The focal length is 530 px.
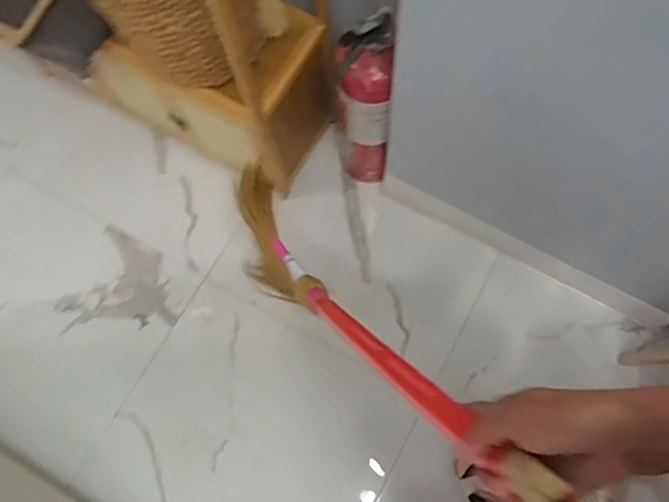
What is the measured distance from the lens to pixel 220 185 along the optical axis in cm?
133.7

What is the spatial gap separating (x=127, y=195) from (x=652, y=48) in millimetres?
1172

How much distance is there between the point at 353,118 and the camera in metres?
1.082

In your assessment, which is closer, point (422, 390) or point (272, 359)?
point (422, 390)

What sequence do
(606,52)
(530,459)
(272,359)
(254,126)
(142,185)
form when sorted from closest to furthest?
(530,459), (606,52), (254,126), (272,359), (142,185)

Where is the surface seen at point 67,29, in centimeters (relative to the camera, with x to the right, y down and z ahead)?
(-51.1, -42.2, 106.9)

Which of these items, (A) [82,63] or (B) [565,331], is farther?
(B) [565,331]

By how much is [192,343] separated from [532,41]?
933mm

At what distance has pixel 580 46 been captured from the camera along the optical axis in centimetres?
66.6

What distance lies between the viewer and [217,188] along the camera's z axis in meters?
1.336

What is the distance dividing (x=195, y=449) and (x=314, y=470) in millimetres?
264

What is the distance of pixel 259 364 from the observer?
1.218 meters

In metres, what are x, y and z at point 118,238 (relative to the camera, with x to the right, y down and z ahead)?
(-0.530, -0.029, 1.337)

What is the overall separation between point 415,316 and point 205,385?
50.9 centimetres

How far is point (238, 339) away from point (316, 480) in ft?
1.183

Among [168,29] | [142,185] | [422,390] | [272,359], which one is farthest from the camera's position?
[142,185]

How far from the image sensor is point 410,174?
1179 mm

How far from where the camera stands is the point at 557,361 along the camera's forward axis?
1.206 m

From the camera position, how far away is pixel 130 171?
54.46 inches

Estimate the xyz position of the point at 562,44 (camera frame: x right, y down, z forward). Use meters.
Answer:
(0.296, -0.266, 0.685)

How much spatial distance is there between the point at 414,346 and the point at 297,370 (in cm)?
27.6

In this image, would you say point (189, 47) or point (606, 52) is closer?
point (606, 52)

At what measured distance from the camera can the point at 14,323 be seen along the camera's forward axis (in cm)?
127.0
